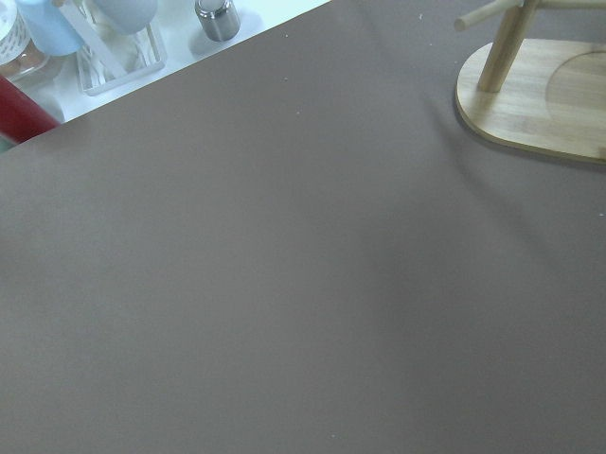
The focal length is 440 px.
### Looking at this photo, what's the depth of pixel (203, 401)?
About 0.421 meters

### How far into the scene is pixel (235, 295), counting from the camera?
About 0.449 meters

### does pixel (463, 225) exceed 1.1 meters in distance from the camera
No

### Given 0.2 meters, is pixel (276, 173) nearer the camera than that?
No

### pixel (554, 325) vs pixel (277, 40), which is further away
Pixel (277, 40)

